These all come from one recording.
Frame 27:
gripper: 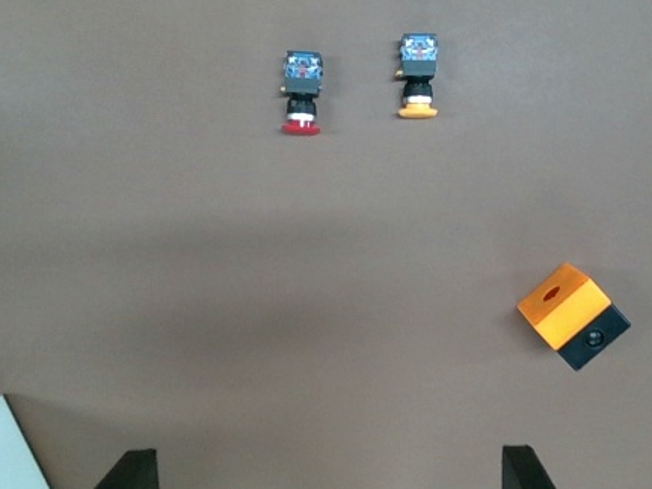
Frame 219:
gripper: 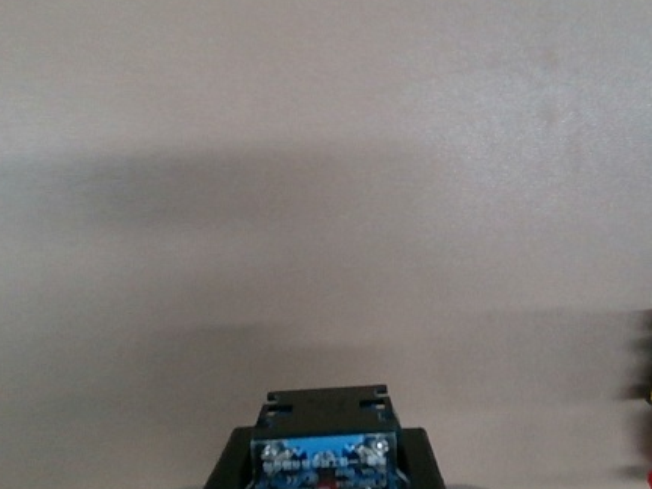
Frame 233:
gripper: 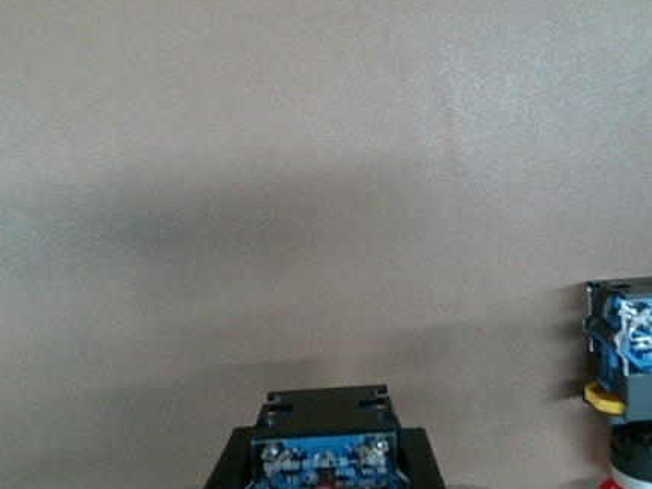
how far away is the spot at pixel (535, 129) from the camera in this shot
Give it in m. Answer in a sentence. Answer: The spot at pixel (535, 129) lies at roughly 0.185m from the camera.
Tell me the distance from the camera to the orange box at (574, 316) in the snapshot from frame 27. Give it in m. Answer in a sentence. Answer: The z-distance from the camera to the orange box at (574, 316) in the snapshot from frame 27 is 0.546m.
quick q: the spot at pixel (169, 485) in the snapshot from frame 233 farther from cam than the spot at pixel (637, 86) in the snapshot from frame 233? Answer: yes
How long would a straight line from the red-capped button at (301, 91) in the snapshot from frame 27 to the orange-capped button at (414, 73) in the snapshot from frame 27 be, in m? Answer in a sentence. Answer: The straight-line distance between the red-capped button at (301, 91) in the snapshot from frame 27 and the orange-capped button at (414, 73) in the snapshot from frame 27 is 0.112m.
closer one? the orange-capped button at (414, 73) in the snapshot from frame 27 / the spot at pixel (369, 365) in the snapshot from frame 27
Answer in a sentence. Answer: In the comparison between the orange-capped button at (414, 73) in the snapshot from frame 27 and the spot at pixel (369, 365) in the snapshot from frame 27, the closer to the camera is the orange-capped button at (414, 73) in the snapshot from frame 27.
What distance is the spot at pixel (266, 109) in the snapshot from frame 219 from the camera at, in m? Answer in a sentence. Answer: The scene depth at the spot at pixel (266, 109) in the snapshot from frame 219 is 0.235m.
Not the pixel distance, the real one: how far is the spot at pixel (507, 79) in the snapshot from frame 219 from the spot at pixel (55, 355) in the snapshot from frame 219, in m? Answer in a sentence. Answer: The estimated distance from the spot at pixel (55, 355) in the snapshot from frame 219 to the spot at pixel (507, 79) in the snapshot from frame 219 is 0.221m.
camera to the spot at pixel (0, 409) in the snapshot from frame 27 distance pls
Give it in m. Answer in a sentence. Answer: The spot at pixel (0, 409) in the snapshot from frame 27 lies at roughly 0.673m from the camera.
